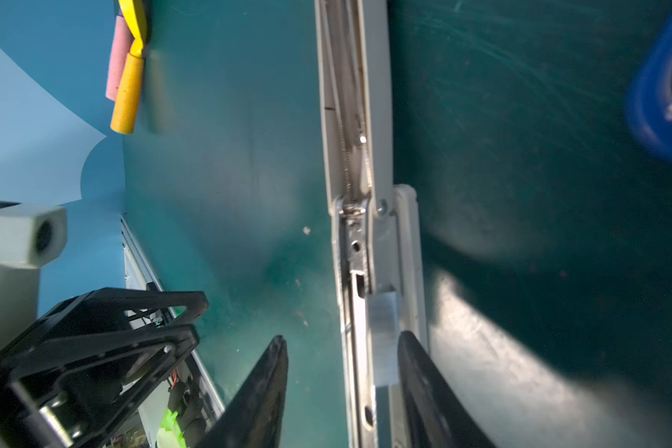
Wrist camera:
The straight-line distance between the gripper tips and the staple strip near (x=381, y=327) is 2 centimetres.
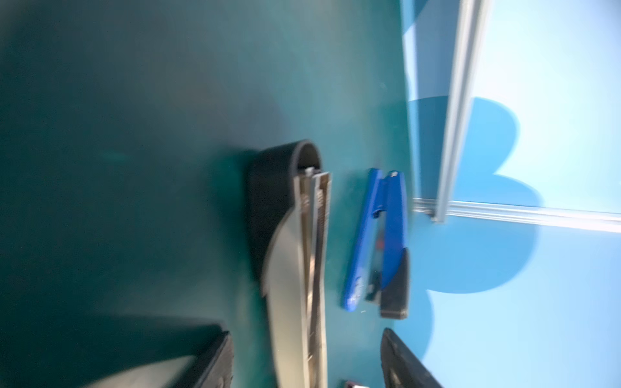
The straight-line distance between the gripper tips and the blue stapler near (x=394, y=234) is 16 centimetres.
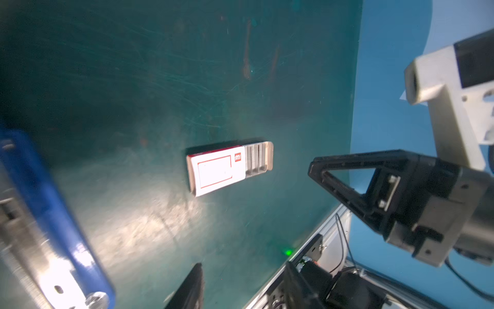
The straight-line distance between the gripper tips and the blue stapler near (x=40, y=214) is 14 centimetres.
